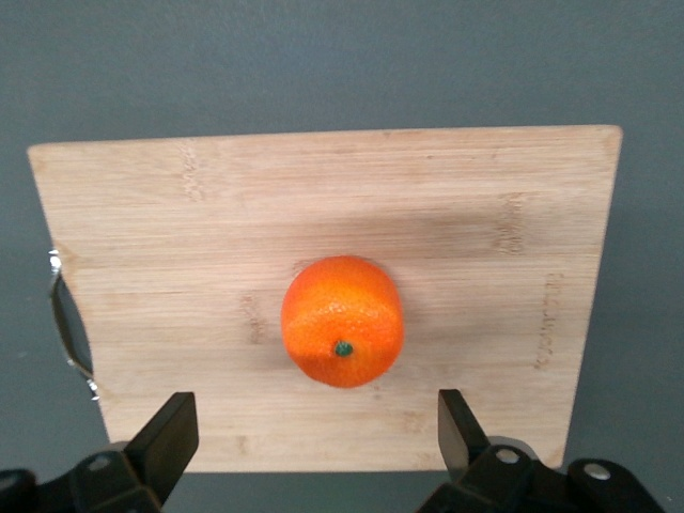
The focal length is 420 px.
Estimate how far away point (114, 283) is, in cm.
25.8
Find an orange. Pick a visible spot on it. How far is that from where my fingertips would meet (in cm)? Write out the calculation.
Where the fingertips would meet: pixel (319, 417), depth ≈ 16.4 cm
Orange: pixel (342, 322), depth ≈ 20.4 cm
Ahead = object depth − fingertip depth = 20.4 − 16.4 = 4.0 cm
Right of the fingertips ≈ 0.9 cm
Down from the fingertips ≈ -3.2 cm
Distance = √(ahead² + right² + down²) = √(4.0² + 0.9² + (-3.2)²) = 5.2 cm
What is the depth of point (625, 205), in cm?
24.8
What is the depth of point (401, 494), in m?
0.32
